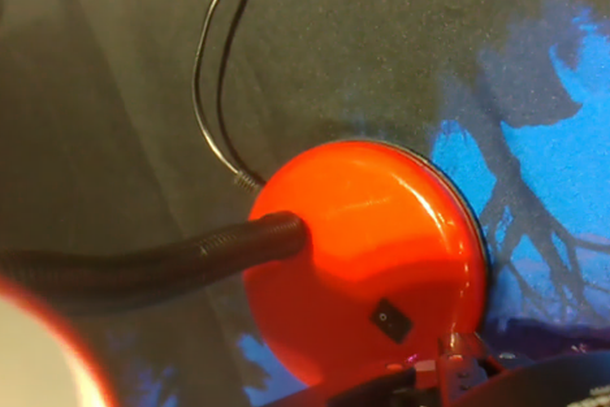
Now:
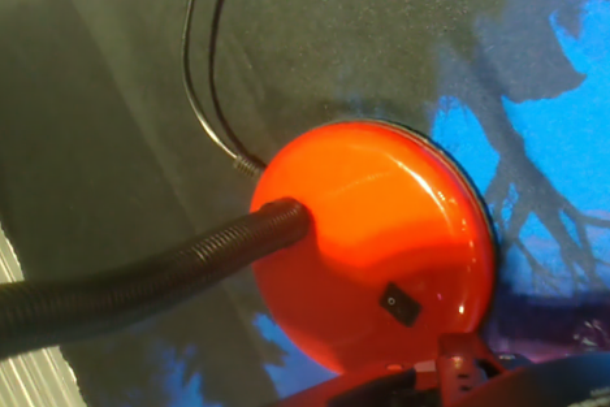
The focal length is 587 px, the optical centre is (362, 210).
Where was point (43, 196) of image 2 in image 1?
[33, 209]
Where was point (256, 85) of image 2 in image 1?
[263, 104]
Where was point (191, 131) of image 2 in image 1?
[194, 149]
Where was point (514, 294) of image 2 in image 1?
[504, 316]
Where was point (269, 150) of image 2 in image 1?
[270, 168]
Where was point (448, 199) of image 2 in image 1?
[445, 218]
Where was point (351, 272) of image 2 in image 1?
[345, 287]
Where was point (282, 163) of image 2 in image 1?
[283, 178]
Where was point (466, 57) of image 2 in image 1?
[468, 85]
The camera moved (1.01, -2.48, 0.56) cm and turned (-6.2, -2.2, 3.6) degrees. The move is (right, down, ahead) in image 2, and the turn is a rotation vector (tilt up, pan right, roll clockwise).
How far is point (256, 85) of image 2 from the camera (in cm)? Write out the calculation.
Same point in image 1: (263, 104)
Lens distortion: small
With the camera's turn undone = (263, 104) rotated by (6.2, 2.2, -3.6) degrees = (275, 44)
Parallax in y = 44 − 85 = -41 px
Pixels from centre = 44 − 210 = -166 px
Depth = (focal length × move down − pixels from centre × move ahead) ÷ parallax = (587 × (-2.48) − (-166) × 0.56) ÷ (-41) = (-1455.76 − (-92.96)) ÷ (-41) = -1362.8 ÷ (-41) = 33.2 cm
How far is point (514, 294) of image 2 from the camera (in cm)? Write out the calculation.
Same point in image 1: (504, 316)
Lens distortion: small
With the camera's turn undone = (504, 316) rotated by (6.2, 2.2, -3.6) degrees = (531, 242)
Parallax in y = 242 − 294 = -52 px
Pixels from centre = 242 − 210 = 32 px
Depth = (focal length × move down − pixels from centre × move ahead) ÷ parallax = (587 × (-2.48) − 32 × 0.56) ÷ (-52) = (-1455.76 − 17.92) ÷ (-52) = -1473.68 ÷ (-52) = 28.3 cm
